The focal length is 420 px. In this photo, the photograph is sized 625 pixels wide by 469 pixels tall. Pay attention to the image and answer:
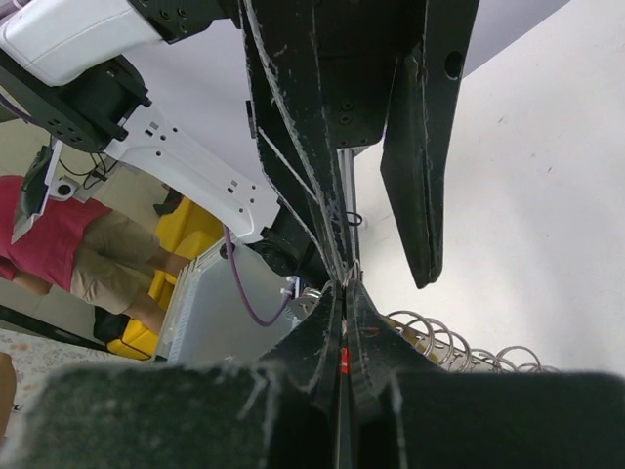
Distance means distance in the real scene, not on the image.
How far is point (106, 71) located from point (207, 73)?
0.325 meters

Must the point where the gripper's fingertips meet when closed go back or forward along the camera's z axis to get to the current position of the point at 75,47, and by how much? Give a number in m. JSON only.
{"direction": "forward", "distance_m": 0.194}

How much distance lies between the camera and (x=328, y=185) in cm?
15.0

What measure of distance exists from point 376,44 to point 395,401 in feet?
0.503

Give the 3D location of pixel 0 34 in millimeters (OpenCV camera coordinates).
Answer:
(-246, -158, 356)

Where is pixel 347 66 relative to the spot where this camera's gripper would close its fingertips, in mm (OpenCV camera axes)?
(2, -87, 21)

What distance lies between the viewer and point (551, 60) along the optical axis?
1.796 feet

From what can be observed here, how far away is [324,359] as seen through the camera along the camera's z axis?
0.263 feet

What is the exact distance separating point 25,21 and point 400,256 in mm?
437

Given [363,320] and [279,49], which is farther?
[279,49]

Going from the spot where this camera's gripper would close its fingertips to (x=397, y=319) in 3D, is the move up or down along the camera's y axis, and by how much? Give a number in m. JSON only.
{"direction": "down", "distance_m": 0.082}

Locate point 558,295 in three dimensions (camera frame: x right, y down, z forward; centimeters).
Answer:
(22.4, 5.6, 36.5)

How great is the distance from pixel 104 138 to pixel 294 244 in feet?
0.870

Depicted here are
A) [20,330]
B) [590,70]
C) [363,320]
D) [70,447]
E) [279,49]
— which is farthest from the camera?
[20,330]

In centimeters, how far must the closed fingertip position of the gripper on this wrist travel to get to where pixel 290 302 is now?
51.6

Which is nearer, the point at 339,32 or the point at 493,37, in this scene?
the point at 339,32

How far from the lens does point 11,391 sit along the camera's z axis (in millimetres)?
847

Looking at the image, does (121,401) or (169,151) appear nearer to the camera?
(121,401)

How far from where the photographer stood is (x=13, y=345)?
2.357 metres

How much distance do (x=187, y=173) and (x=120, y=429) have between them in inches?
19.53

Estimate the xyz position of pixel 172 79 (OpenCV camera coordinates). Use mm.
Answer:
(-241, -268, 752)

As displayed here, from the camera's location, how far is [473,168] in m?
0.540

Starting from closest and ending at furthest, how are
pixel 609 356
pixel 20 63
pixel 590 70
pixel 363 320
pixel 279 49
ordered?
pixel 363 320 < pixel 279 49 < pixel 609 356 < pixel 20 63 < pixel 590 70

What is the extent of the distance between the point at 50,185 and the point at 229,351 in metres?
0.425

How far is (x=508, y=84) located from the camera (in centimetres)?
58.4

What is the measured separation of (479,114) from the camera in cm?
59.6

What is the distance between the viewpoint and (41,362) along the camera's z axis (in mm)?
2399
